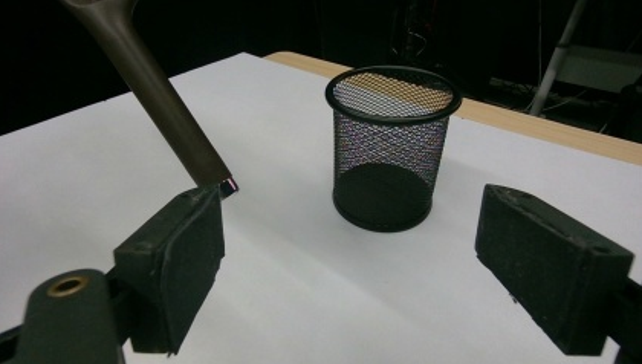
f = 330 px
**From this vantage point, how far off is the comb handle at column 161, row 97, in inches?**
6.4 inches

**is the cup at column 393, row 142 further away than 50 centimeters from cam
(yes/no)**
no

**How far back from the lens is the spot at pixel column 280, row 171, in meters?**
0.319 meters

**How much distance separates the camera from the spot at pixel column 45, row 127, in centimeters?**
39.9 centimeters

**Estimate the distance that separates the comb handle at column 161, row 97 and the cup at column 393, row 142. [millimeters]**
133 millimeters

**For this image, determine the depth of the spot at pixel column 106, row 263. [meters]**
0.240 meters

